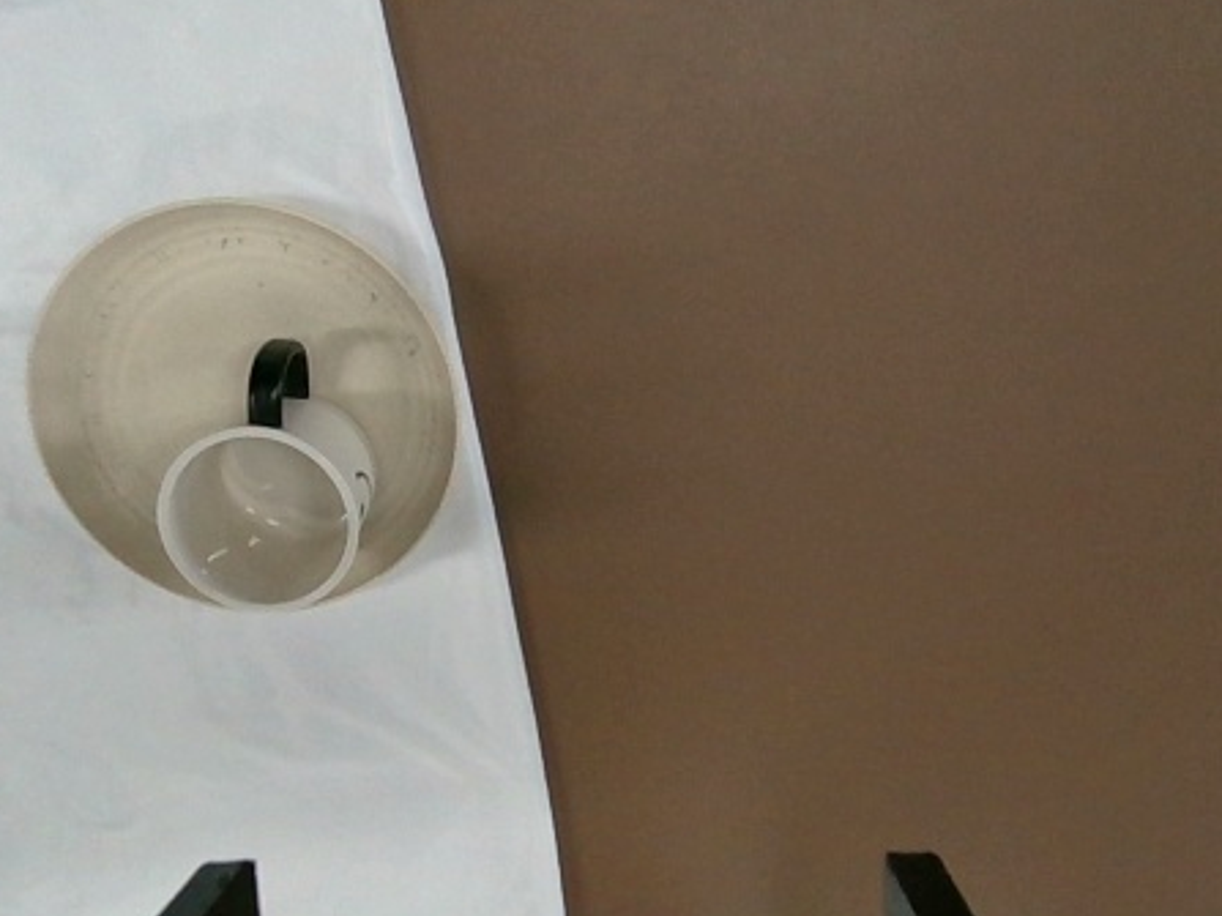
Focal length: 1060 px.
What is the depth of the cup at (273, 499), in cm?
53.7
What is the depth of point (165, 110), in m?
0.53
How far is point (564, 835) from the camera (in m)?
0.69
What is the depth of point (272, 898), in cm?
68.7
